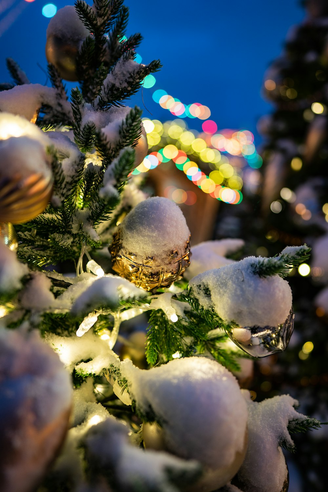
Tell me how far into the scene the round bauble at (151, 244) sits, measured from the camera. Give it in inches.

12.4

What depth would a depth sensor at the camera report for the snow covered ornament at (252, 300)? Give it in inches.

10.4

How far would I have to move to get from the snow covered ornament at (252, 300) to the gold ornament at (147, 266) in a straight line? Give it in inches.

4.3

